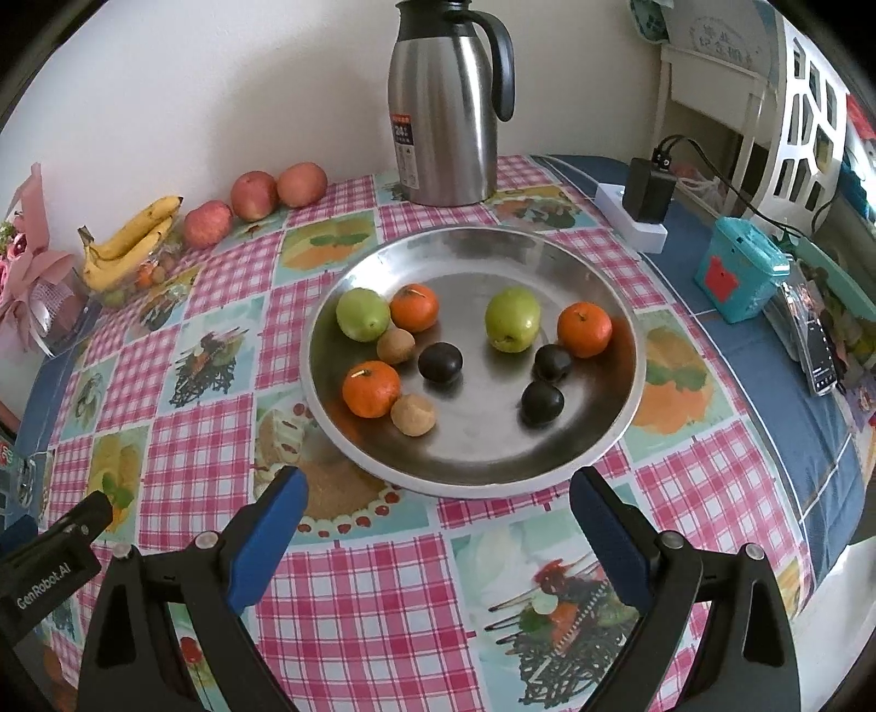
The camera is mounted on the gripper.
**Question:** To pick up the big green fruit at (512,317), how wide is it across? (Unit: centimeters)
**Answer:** 3.7cm

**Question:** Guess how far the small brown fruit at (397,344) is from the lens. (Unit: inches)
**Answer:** 8.9in

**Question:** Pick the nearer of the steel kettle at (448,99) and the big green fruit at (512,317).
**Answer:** the big green fruit

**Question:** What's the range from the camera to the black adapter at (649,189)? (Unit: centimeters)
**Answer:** 24.9cm

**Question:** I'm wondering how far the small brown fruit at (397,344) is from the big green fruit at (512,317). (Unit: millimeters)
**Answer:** 79mm

